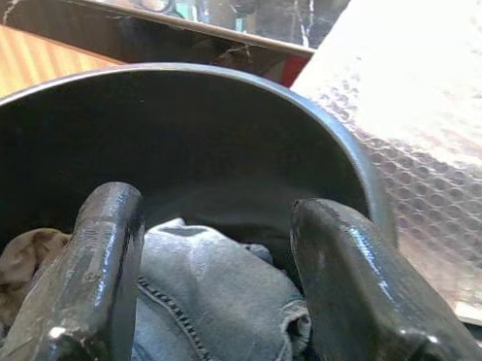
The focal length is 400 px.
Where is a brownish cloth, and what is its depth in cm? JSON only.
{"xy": [14, 263], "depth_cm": 32.2}
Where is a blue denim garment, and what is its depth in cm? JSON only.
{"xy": [208, 316], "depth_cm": 31.9}
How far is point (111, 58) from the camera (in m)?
0.688
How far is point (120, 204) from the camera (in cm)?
8.3
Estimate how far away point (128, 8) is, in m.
0.563
